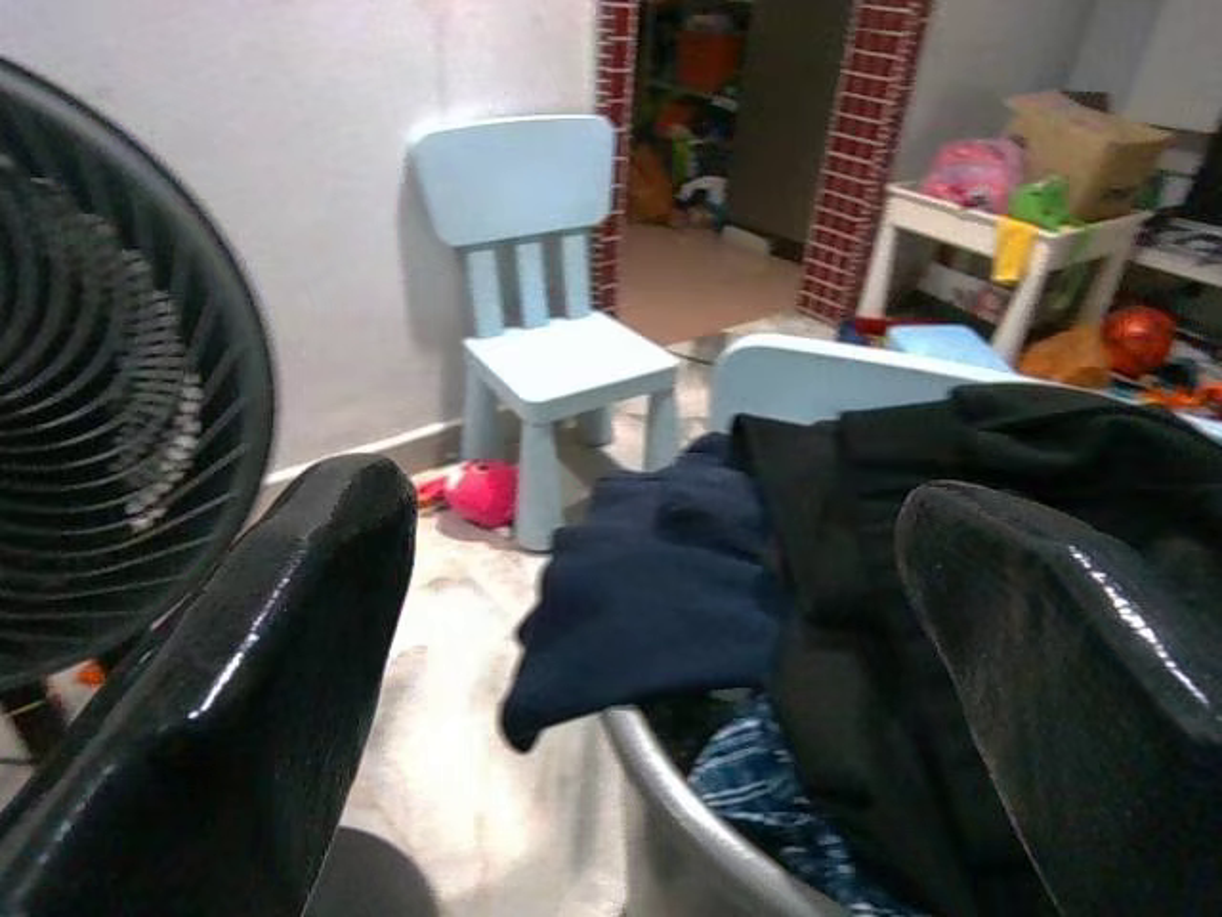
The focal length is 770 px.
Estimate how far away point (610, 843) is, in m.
0.92
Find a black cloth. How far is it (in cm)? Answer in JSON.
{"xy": [663, 602], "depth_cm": 37.4}
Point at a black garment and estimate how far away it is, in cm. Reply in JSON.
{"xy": [888, 759], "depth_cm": 28.1}
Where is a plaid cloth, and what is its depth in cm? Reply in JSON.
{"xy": [745, 778], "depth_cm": 31.7}
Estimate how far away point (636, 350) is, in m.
1.37
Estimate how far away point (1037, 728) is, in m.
0.07
